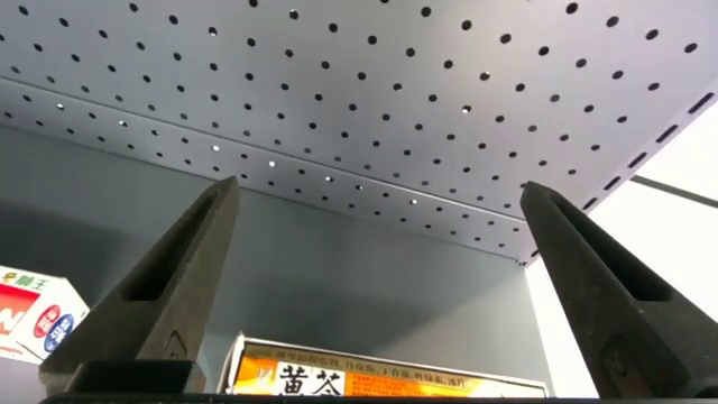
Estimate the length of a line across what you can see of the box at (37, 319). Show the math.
Real size ≈ 4.9 cm
Opposite edges: (29, 362), (46, 276)
Size in pixels = sqrt((46 - 29)^2 + (362 - 276)^2) = 88 px
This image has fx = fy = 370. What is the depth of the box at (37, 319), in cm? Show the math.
Distance = focal length * real size / size in pixels = 370 * 4.9 / 88 = 20.6 cm
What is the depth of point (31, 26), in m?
0.242
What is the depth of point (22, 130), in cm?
31.5
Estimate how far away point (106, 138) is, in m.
0.306
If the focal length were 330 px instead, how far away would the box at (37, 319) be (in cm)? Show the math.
Distance = focal length * real size / size in pixels = 330 * 4.9 / 88 = 18.4 cm
